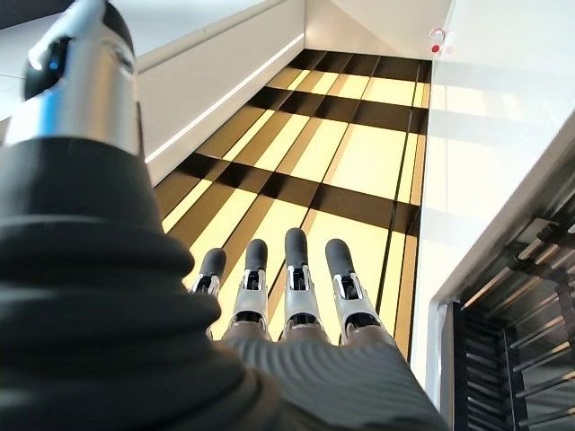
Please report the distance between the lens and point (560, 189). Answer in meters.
Its depth is about 0.275 m.
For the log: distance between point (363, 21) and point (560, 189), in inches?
Roughly 62.7 in.
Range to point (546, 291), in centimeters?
34.8 cm, roughly.
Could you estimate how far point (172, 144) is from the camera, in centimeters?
89.3 cm.
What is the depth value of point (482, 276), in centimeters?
Looks like 39.6 cm.
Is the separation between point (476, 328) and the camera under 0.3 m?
Nope.
